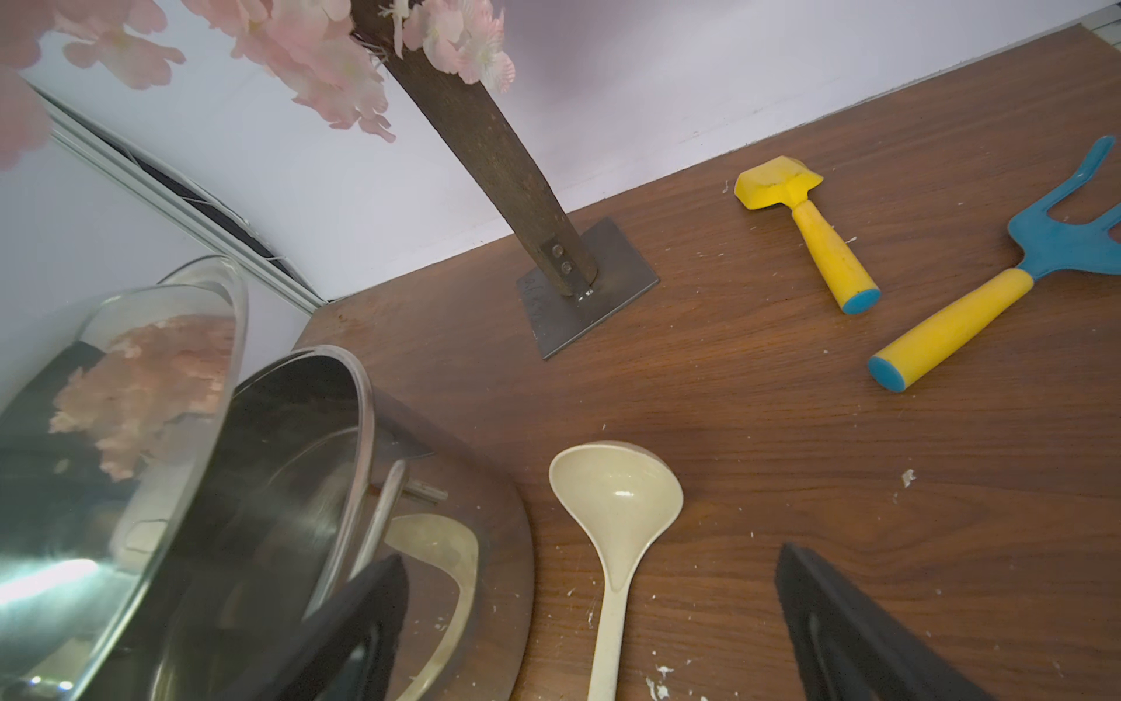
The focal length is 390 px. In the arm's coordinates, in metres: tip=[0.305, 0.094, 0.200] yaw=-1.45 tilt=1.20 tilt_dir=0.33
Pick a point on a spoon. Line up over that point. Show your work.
Spoon: at (616, 488)
Where the gripper would land: (742, 647)
Error right in the picture ≈ -0.056 m
Error up in the picture ≈ 0.086 m
Picture right, in the arm's axes = (cos(yaw), sin(yaw)) = (cos(-1.45), sin(-1.45)) = (0.121, -0.993)
Picture up, in the arm's axes = (-sin(yaw), cos(yaw)) = (0.993, 0.121)
Move = error right × picture right + error up × picture up = -0.056 × (0.121, -0.993) + 0.086 × (0.993, 0.121) = (0.079, 0.066) m
Target = tip + move = (0.305, 0.094) + (0.079, 0.066) = (0.384, 0.160) m
Length of the move = √(0.079² + 0.066²) = 0.103 m
Lined up to begin with (within 0.02 m)? 0.103 ≥ 0.02, so no
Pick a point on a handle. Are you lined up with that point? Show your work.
Handle: at (928, 344)
Where the gripper would land: (742, 647)
Error right in the picture ≈ 0.150 m
Error up in the picture ≈ 0.137 m
Picture right, in the arm's axes = (cos(yaw), sin(yaw)) = (cos(-1.45), sin(-1.45)) = (0.121, -0.993)
Picture up, in the arm's axes = (-sin(yaw), cos(yaw)) = (0.993, 0.121)
Move = error right × picture right + error up × picture up = 0.150 × (0.121, -0.993) + 0.137 × (0.993, 0.121) = (0.154, -0.132) m
Target = tip + move = (0.305, 0.094) + (0.154, -0.132) = (0.459, -0.038) m
Length of the move = √(0.154² + (-0.132)²) = 0.203 m
Lined up (within 0.02 m)? 0.203 ≥ 0.02, so no
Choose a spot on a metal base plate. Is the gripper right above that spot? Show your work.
Metal base plate: at (562, 317)
Where the gripper would land: (742, 647)
Error right in the picture ≈ -0.116 m
Error up in the picture ≈ 0.288 m
Picture right, in the arm's axes = (cos(yaw), sin(yaw)) = (cos(-1.45), sin(-1.45)) = (0.121, -0.993)
Picture up, in the arm's axes = (-sin(yaw), cos(yaw)) = (0.993, 0.121)
Move = error right × picture right + error up × picture up = -0.116 × (0.121, -0.993) + 0.288 × (0.993, 0.121) = (0.272, 0.150) m
Target = tip + move = (0.305, 0.094) + (0.272, 0.150) = (0.577, 0.244) m
Length of the move = √(0.272² + 0.150²) = 0.311 m
Lined up (within 0.02 m)? 0.311 ≥ 0.02, so no
